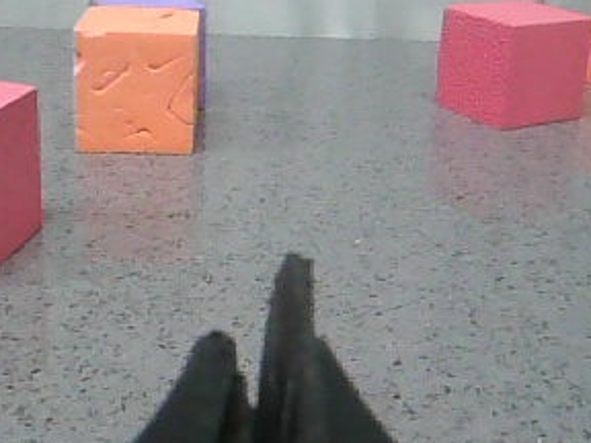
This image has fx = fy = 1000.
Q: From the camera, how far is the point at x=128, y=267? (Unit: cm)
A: 38.1cm
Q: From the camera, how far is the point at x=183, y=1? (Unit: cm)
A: 57.0cm
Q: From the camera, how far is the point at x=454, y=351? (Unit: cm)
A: 33.4cm
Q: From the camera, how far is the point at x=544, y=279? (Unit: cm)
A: 38.7cm
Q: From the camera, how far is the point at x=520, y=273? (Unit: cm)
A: 39.0cm
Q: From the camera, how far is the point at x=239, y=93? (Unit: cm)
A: 61.5cm
